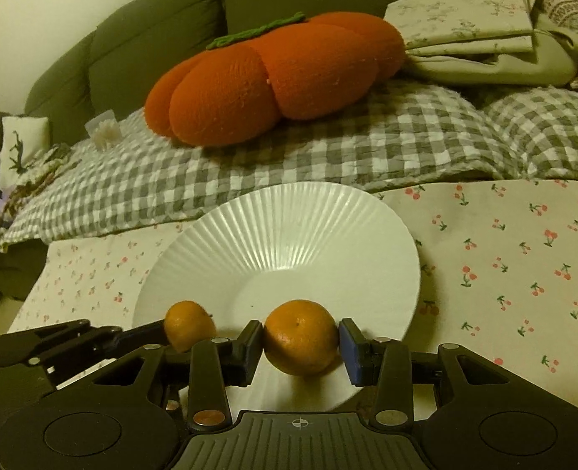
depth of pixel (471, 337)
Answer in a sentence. The camera is 165 millimetres from pixel (471, 337).
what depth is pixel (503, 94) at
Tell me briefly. 329 millimetres from the camera.
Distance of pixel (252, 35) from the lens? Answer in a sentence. It's roughly 327 millimetres from the lens.
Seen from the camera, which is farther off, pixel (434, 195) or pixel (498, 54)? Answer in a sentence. Pixel (498, 54) sits farther back.
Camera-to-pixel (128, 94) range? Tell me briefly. 829 millimetres from the camera.
